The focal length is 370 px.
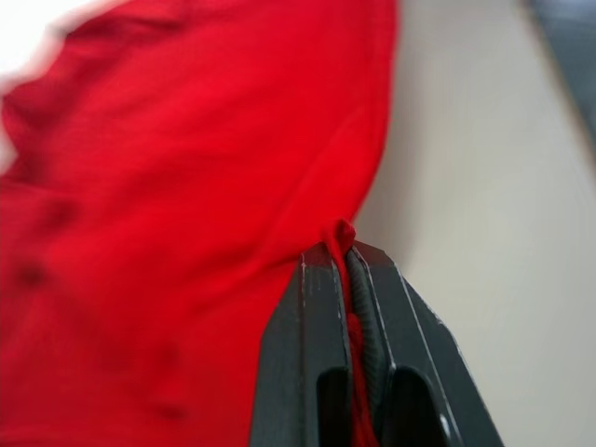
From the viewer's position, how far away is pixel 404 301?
6.7cm

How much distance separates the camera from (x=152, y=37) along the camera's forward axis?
247 millimetres

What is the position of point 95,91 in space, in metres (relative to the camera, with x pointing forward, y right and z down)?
(0.239, -0.134, -0.086)

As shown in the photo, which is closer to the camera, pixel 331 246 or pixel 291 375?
pixel 291 375

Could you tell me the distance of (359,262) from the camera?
0.078 m

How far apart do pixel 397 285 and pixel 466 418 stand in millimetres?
25

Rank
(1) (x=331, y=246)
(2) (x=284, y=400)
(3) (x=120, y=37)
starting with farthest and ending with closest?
1. (3) (x=120, y=37)
2. (1) (x=331, y=246)
3. (2) (x=284, y=400)

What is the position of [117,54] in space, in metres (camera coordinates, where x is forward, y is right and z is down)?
(0.247, -0.123, -0.115)

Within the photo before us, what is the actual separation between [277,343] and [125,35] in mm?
266

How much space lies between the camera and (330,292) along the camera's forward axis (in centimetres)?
6.9

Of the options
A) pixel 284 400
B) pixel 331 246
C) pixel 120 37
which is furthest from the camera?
pixel 120 37

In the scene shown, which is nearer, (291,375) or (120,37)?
(291,375)

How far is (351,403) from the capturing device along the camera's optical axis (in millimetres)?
59

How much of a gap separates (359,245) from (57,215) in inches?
7.49

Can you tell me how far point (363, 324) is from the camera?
6.7cm

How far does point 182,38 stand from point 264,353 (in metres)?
0.241

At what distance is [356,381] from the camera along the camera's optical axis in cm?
6.4

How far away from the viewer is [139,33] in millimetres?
248

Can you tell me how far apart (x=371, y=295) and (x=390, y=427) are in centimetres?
2.2

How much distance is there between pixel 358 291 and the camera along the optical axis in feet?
0.238

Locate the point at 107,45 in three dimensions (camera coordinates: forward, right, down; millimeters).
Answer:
(250, -132, -123)

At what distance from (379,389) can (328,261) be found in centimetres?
2.8
